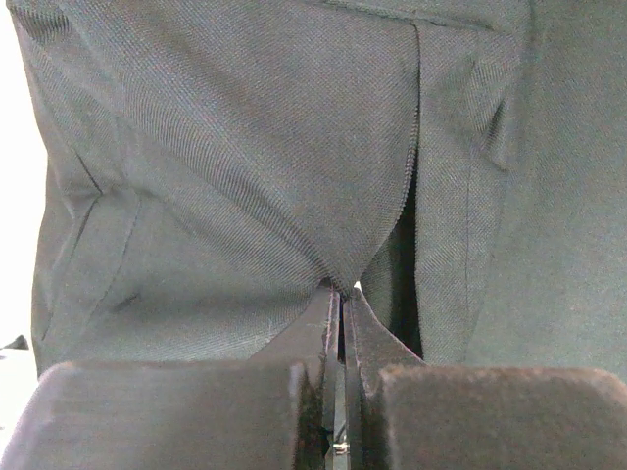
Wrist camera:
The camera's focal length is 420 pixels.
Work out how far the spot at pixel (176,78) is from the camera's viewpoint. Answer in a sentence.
Looking through the camera, the spot at pixel (176,78) is about 139mm away.
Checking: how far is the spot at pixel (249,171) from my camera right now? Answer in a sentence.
The spot at pixel (249,171) is at a depth of 136mm.
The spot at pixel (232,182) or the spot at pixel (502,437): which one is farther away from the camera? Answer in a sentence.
Looking at the spot at pixel (232,182) and the spot at pixel (502,437), the one further back is the spot at pixel (232,182).
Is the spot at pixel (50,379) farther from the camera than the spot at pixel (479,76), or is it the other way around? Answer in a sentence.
Of the spot at pixel (50,379) and the spot at pixel (479,76), the one with the larger depth is the spot at pixel (479,76).
